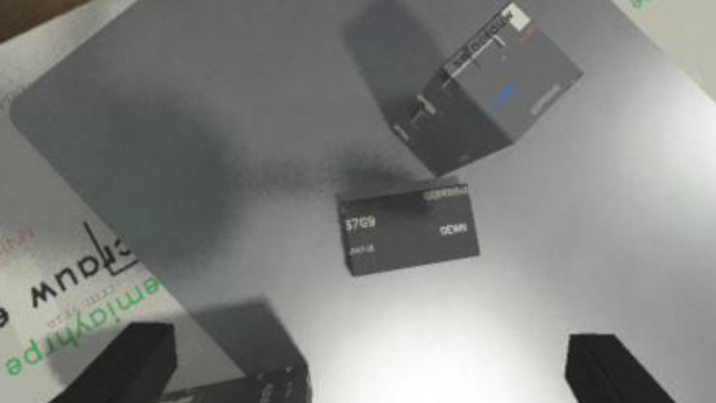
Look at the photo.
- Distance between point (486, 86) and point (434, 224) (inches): 3.9 inches
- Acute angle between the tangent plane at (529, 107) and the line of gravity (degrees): 90°
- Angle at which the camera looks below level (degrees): 84°
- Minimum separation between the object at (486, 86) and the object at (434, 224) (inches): 0.2 inches
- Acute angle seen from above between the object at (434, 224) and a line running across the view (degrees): 9°
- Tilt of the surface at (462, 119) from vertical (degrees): 0°
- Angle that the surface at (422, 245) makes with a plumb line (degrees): 90°
